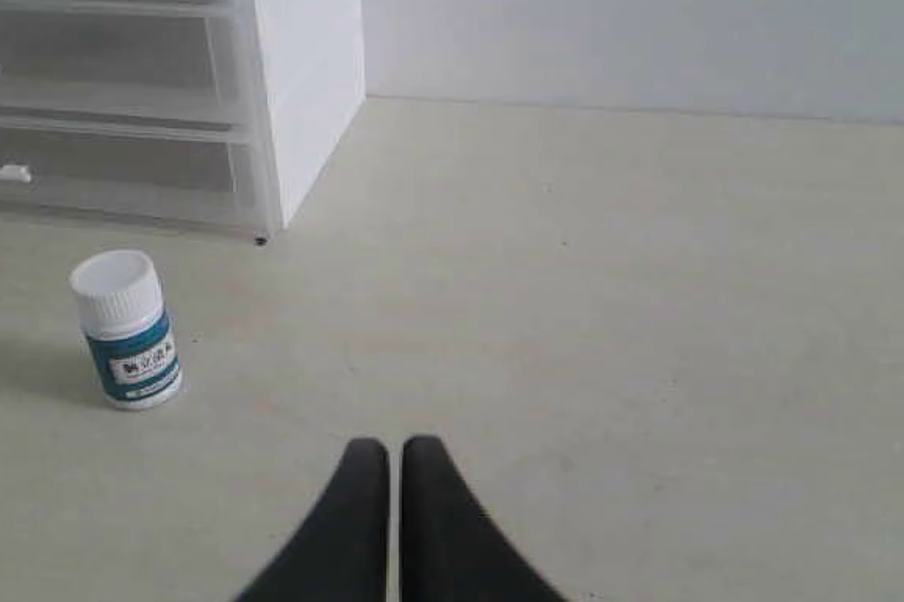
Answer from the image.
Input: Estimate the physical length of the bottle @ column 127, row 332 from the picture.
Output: about 7.7 centimetres
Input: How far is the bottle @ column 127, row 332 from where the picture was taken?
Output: about 34.7 centimetres
